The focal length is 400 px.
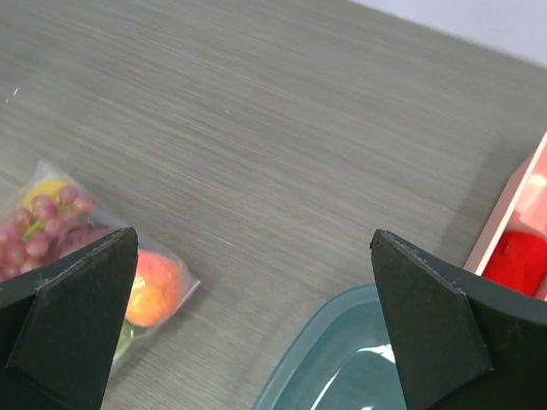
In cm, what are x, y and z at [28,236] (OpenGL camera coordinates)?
(-21.9, -2.8, -35.3)

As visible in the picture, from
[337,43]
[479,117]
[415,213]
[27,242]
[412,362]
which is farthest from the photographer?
[337,43]

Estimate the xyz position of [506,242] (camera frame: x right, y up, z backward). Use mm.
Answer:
(212, -34, -373)

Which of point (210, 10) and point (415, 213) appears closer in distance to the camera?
point (415, 213)

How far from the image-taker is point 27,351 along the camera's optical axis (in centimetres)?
8.0

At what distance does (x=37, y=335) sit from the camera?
0.08 m

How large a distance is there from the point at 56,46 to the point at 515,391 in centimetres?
66.0

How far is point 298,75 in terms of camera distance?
1.773 ft

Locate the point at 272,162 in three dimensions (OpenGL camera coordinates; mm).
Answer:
(-1, 52, -487)

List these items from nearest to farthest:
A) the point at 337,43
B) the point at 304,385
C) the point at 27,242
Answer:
the point at 27,242
the point at 304,385
the point at 337,43

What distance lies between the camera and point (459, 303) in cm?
8.6

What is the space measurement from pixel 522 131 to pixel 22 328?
0.57 meters

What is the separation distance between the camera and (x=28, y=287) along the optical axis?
8.8 cm

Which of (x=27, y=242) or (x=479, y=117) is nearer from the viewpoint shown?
(x=27, y=242)

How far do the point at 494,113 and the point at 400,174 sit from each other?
160 millimetres

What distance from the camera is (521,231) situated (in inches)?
15.03

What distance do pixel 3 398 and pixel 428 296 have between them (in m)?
0.09

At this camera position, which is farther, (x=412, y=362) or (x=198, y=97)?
(x=198, y=97)

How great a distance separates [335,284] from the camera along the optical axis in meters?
0.43

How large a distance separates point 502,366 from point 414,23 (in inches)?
23.97

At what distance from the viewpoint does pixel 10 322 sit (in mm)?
74

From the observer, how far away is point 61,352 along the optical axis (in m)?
0.09

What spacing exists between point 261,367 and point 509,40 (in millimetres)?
524
